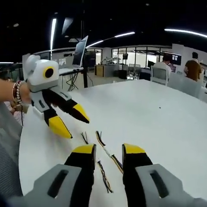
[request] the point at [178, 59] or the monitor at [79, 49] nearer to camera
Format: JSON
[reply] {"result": "monitor at [79, 49]"}
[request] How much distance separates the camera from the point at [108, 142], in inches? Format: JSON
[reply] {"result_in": 8.9}
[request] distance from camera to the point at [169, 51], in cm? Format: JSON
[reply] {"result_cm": 369.0}
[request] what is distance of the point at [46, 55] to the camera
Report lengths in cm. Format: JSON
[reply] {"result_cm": 482.6}
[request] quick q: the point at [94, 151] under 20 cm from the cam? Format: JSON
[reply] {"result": true}
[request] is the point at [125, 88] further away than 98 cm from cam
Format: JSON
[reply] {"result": false}
